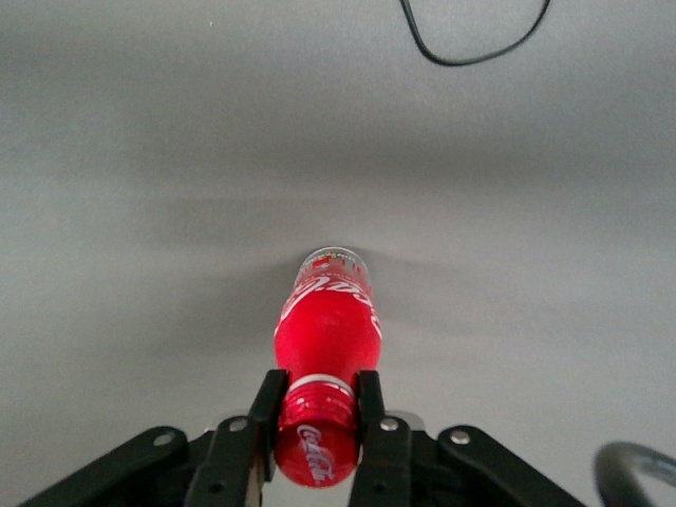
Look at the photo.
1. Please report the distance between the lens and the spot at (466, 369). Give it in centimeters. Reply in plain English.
The distance from the camera to the spot at (466, 369) is 31.9 cm.
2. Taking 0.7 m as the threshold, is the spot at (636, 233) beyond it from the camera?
no
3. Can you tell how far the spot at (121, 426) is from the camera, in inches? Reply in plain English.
In camera coordinates, the spot at (121, 426) has a depth of 12.8 in.
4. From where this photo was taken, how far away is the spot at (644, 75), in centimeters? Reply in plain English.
In this image, the depth of the spot at (644, 75) is roughly 27.3 cm.
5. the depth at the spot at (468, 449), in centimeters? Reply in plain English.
From the lens, the spot at (468, 449) is about 9.6 cm away.
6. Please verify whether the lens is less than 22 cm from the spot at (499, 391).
no
